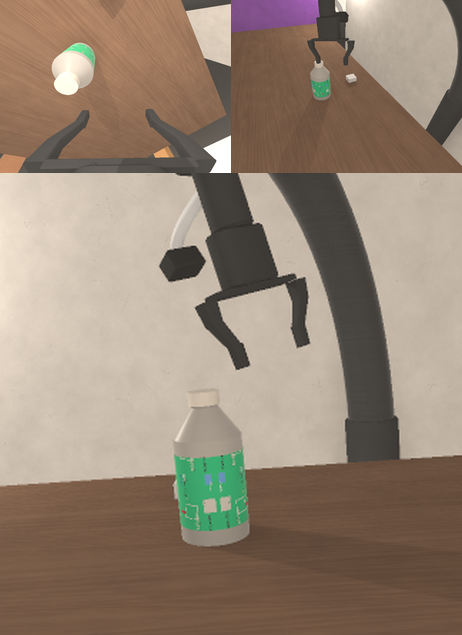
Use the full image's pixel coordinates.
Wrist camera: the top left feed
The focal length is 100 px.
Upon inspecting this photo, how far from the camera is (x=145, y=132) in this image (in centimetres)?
49.1

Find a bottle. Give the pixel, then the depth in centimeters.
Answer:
(73, 68), 13.9 centimeters

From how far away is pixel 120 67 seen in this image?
10.97 inches

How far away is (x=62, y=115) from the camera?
348mm

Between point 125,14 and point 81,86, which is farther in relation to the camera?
point 125,14

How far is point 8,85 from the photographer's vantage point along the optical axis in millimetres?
260

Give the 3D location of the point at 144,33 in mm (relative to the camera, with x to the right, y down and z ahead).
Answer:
(72, -132, 238)

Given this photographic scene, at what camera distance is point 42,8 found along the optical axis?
0.615 feet

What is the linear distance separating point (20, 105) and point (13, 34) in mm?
212

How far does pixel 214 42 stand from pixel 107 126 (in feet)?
2.643

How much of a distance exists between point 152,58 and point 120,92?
0.146 metres

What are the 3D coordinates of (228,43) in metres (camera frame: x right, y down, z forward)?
(0.616, -0.236, 0.520)

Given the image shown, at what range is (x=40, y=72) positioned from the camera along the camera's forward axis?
0.831ft

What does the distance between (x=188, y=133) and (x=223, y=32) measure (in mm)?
580

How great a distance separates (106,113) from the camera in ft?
1.231

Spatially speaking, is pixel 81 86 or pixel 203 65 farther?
pixel 203 65

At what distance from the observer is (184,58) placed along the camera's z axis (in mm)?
292
